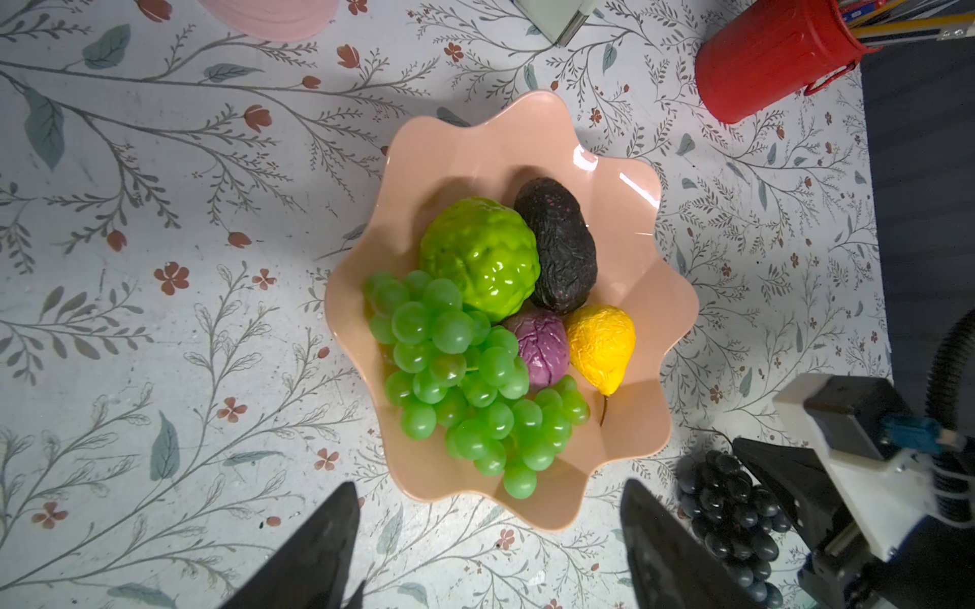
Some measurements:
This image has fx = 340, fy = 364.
> Relative to the gripper, where exactly is the dark avocado: left/right, above/below, ahead/behind? (in inches)
right: 2.0; up: 0.8; forward: 6.2
> I need to know whether the bumpy lime-green ball @ (480, 252) is less than 3 inches from the hand's fingertips. (Y/N)
N.
> Is the yellow fruit rightward of where the gripper currently is? (Y/N)
Y.
> How far apart are the fingertips and the peach-pink fruit bowl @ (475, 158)? (in inches)
7.7
> how far left-right is the purple ball @ (538, 349) relative to the hand
(in inches)
right: 1.3
> Is the gripper going to be short of the purple ball @ (538, 349) even after moving 9 inches in the direction it points? (Y/N)
N.
